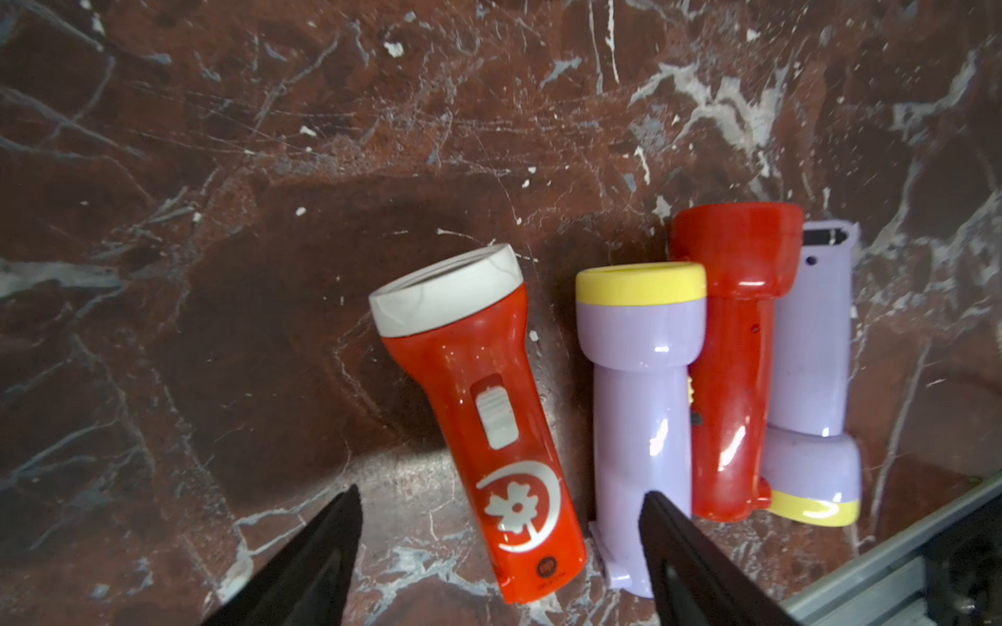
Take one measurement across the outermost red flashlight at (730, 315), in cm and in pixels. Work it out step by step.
Actual size ≈ 11.9 cm
Opposite edges: (716, 520), (739, 203)
Size in pixels = √((739 − 716)² + (520 − 203)²) = 318 px
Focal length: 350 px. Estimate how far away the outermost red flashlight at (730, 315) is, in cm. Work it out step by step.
Distance from the camera = focal length × actual size / size in pixels = 350 × 11.9 / 318 = 13.1 cm
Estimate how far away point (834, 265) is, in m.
0.147
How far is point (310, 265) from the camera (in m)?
0.124
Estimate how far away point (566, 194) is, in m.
0.149
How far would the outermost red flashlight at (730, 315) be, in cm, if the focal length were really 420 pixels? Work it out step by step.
Distance from the camera = focal length × actual size / size in pixels = 420 × 11.9 / 318 = 15.7 cm
